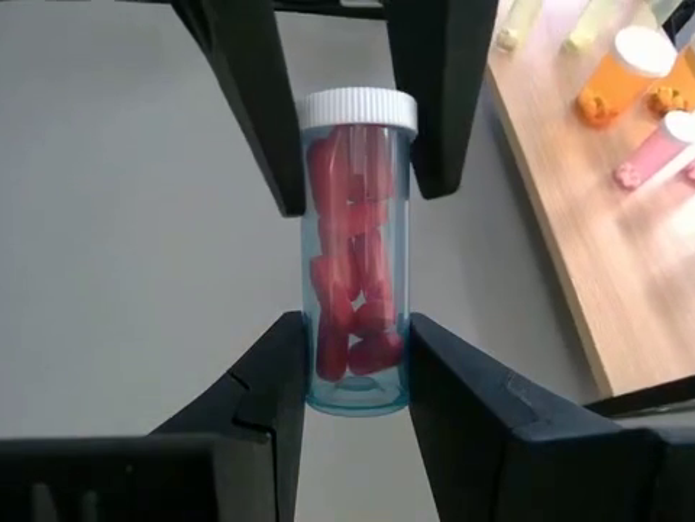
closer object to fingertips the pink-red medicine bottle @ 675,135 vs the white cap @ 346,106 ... The white cap.
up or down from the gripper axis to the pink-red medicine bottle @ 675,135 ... Up.
